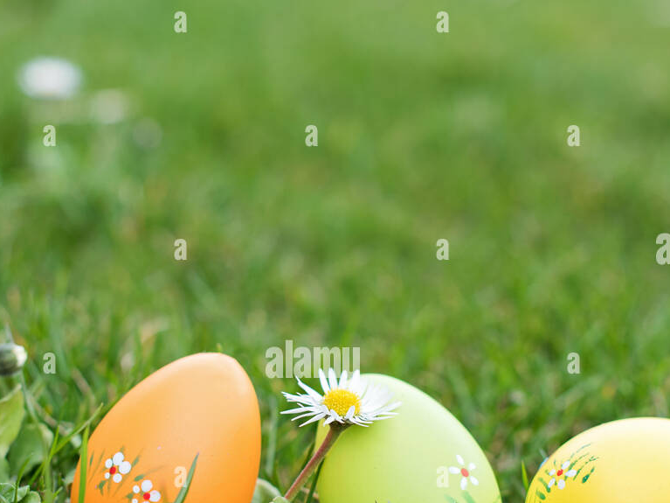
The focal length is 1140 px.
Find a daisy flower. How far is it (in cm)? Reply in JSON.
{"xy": [342, 401], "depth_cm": 26.4}
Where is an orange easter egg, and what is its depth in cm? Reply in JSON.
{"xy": [168, 455], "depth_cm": 26.3}
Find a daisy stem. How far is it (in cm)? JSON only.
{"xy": [308, 467], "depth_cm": 26.9}
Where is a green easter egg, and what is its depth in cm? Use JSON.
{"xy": [413, 493], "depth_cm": 26.4}
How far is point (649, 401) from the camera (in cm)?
35.4
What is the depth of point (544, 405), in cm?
35.0
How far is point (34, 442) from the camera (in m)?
0.291
